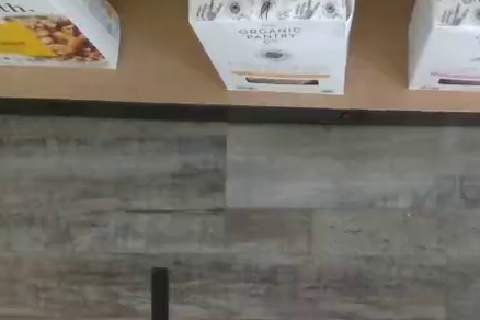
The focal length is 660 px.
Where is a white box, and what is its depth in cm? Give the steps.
Pixel: (270, 21)
Edges: (192, 27), (350, 27)
Apparent size = 350 - 192 = 158 px
True size ~ 12.2 cm
Distance from the camera = focal length * true size / apparent size = 660 * 12.2 / 158 = 51.0 cm
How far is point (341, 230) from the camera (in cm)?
74.2
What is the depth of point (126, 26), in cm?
68.9
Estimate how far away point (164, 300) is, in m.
0.740
